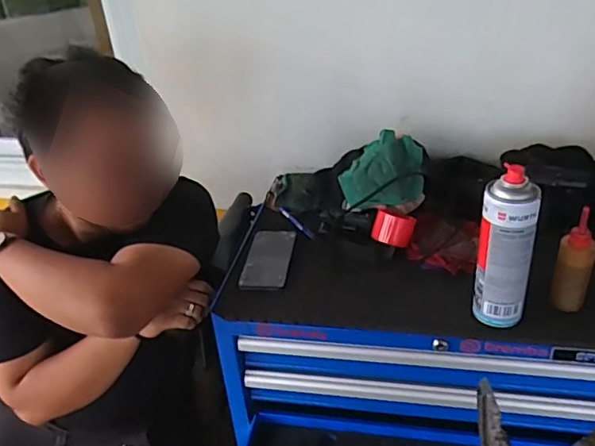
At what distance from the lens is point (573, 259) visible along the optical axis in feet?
2.37

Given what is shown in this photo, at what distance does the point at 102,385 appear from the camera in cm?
90.7

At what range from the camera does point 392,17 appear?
3.817 ft

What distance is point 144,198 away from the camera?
855 mm

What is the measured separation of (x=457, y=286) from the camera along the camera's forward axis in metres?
0.82

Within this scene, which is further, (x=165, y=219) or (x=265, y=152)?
(x=265, y=152)

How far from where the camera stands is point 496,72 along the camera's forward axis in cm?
112.3

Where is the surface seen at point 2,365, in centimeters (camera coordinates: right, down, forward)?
(-49.3, 23.8, 90.1)

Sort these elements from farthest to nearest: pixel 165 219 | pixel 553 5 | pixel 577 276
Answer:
1. pixel 553 5
2. pixel 165 219
3. pixel 577 276

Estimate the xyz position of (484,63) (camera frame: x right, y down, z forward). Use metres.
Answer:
(0.391, -0.333, 1.124)

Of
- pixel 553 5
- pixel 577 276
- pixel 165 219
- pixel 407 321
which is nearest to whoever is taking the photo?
pixel 577 276

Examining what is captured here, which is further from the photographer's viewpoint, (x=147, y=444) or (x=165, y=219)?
(x=147, y=444)

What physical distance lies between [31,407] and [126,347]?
19.1cm

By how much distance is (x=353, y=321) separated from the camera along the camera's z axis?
2.633 feet

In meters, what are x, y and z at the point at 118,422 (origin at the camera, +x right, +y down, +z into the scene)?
(-0.364, 0.407, 1.099)

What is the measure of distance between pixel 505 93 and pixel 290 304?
66.4cm

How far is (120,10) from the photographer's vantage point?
121.1 cm

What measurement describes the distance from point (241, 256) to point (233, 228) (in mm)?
174

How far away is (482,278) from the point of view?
2.385 ft

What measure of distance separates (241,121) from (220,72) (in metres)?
0.12

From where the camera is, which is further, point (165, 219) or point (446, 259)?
point (165, 219)

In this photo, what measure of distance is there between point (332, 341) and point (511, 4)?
768 millimetres

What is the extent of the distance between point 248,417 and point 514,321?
0.46m
